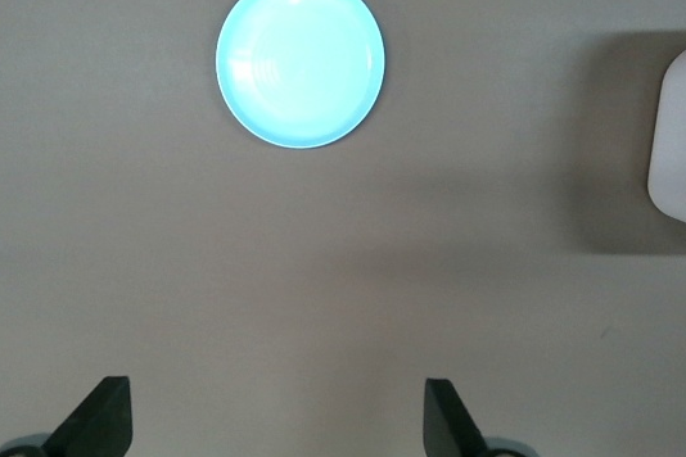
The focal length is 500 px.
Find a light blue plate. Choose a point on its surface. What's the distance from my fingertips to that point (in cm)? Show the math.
Where the fingertips would meet: pixel (277, 406), depth ≈ 16.4 cm
Light blue plate: pixel (299, 51), depth ≈ 55.8 cm
Forward = object depth − fingertip depth = 55.8 − 16.4 = 39.4 cm
Right of the fingertips ≈ 0.1 cm
Down from the fingertips ≈ -24.9 cm
Straight-line distance = √(forward² + right² + down²) = √(39.4² + 0.1² + (-24.9)²) = 46.6 cm
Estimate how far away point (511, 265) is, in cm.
60.8
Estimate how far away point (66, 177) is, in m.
0.598
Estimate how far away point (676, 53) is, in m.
0.553
